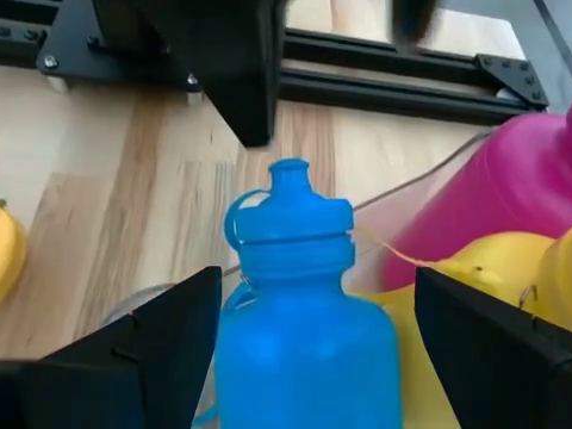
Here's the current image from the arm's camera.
From the blue bottle at 305,334 to the spot at pixel 140,85 it is 0.259 m.
From the spot at pixel 50,188 to the spot at pixel 339,336 it is 0.239 m.
From the spot at pixel 131,129 to the spot at pixel 273,261 it is 0.224 m.
From the spot at pixel 547,45 to the spot at pixel 6,339 it is 2.663 m.
Of the pair the spot at pixel 273,261 and the spot at pixel 131,129, the one farther out is the spot at pixel 131,129.
The blue bottle at 305,334 sits 0.125 m from the camera.
